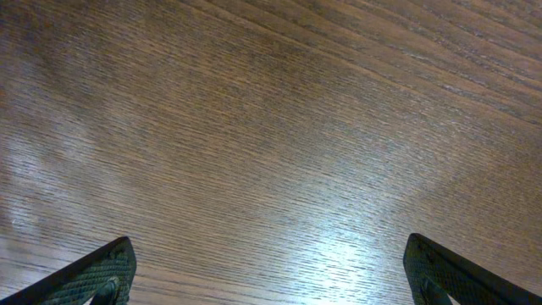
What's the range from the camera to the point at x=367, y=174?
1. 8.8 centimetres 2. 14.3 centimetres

2

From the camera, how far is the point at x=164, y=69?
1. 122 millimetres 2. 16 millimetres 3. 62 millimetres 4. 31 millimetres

1

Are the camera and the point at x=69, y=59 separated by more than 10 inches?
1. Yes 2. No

2

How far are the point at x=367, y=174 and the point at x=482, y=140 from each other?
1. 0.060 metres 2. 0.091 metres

1

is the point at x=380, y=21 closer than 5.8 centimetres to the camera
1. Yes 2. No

2

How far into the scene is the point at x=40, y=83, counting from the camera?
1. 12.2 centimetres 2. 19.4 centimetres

1

